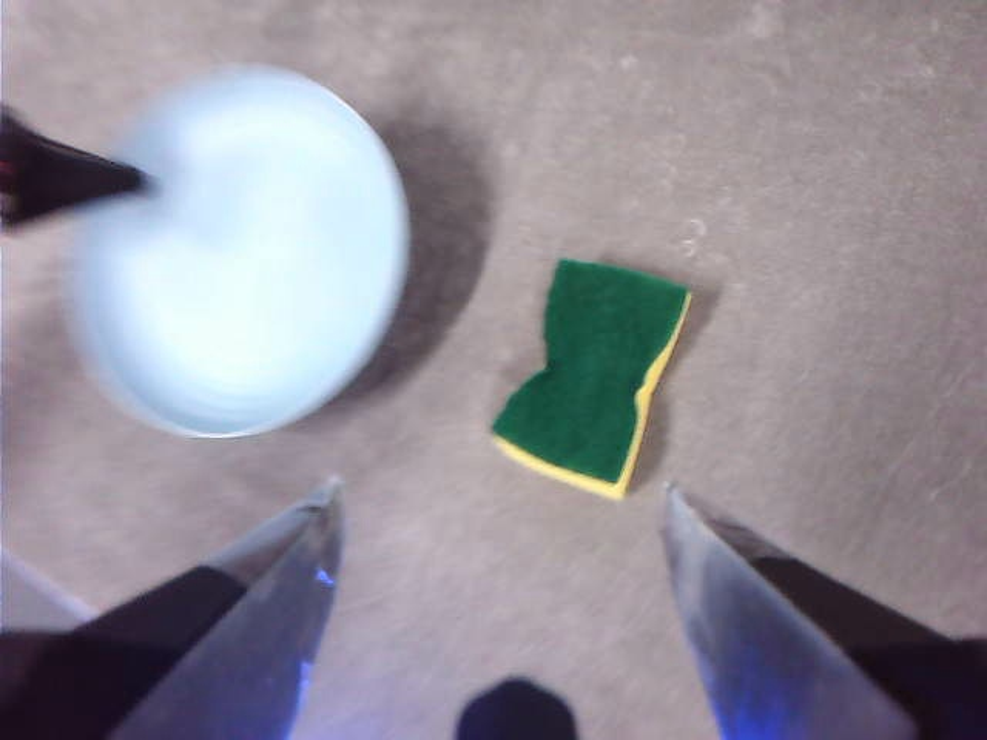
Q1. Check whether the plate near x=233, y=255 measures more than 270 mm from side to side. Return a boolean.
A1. False

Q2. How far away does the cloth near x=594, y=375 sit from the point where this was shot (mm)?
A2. 320 mm.

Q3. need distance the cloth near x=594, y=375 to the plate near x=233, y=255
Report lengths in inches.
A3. 9.4 in.

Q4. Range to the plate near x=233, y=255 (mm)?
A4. 420 mm.

